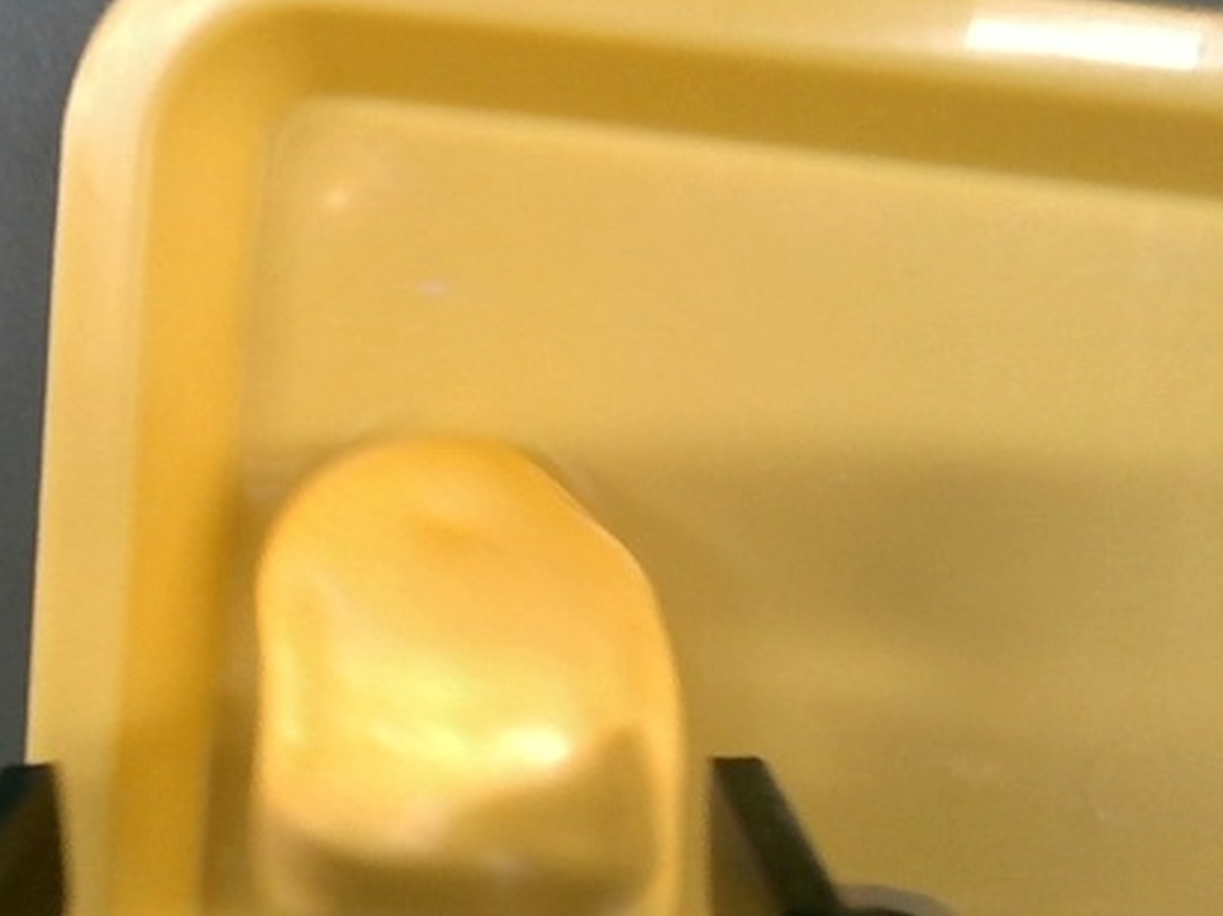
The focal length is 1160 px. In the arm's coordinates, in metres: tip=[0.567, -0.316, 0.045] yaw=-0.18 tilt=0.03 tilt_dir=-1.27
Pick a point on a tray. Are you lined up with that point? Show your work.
Tray: at (950, 319)
Where the gripper would land: (389, 837)
Error right in the picture ≈ 0.098 m
Error up in the picture ≈ 0.071 m
Picture right, in the arm's axes = (cos(yaw), sin(yaw)) = (cos(-0.18), sin(-0.18)) = (0.984, -0.179)
Picture up, in the arm's axes = (-sin(yaw), cos(yaw)) = (0.179, 0.984)
Move = error right × picture right + error up × picture up = 0.098 × (0.984, -0.179) + 0.071 × (0.179, 0.984) = (0.109, 0.052) m
New position = tip + move = (0.567, -0.316) + (0.109, 0.052) = (0.676, -0.264) m
Length of the move = √(0.109² + 0.052²) = 0.121 m
Lined up (within 0.02 m)? 0.121 ≥ 0.02, so no
